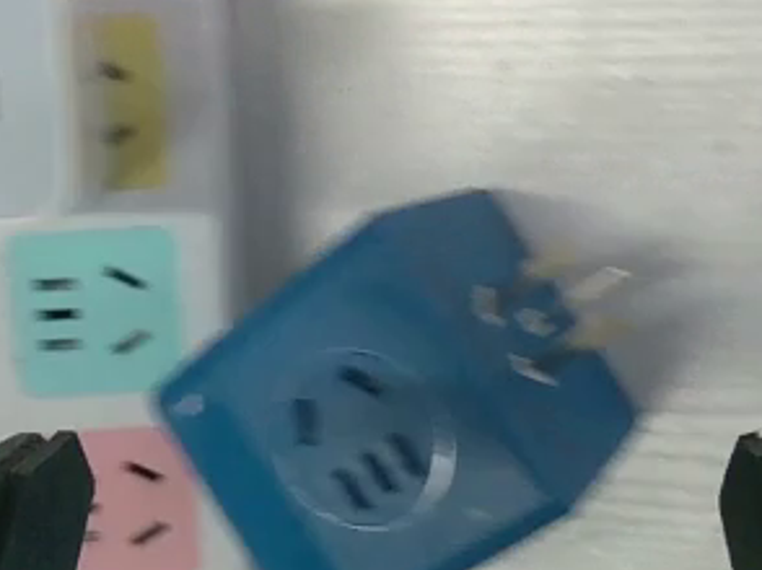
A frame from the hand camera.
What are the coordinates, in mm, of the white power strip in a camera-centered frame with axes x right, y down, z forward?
[-65, -38, 183]
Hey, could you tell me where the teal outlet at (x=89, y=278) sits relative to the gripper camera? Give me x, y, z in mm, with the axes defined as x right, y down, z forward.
[-68, -8, 230]
